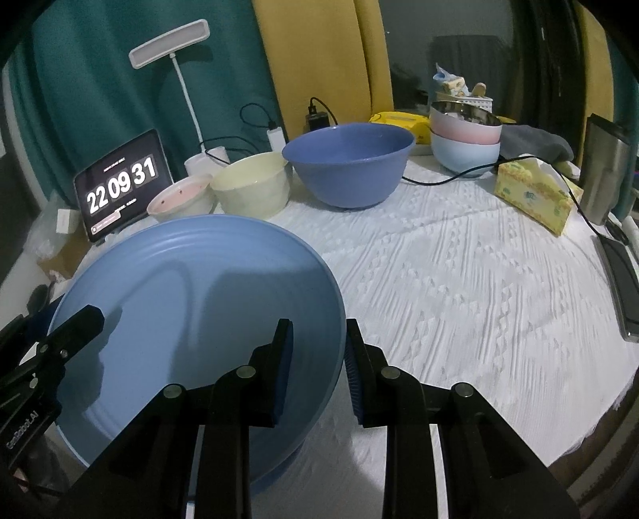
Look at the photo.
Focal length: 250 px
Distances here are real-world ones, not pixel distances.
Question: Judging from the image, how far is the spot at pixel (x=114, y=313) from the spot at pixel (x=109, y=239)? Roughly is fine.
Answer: 0.40 metres

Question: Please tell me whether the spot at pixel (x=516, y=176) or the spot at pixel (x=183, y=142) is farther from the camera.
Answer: the spot at pixel (x=183, y=142)

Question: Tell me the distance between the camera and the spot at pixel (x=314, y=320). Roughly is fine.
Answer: 0.13 metres

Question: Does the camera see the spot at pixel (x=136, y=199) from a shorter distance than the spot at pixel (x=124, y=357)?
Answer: no

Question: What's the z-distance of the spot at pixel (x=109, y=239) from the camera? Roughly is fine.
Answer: 0.38 metres

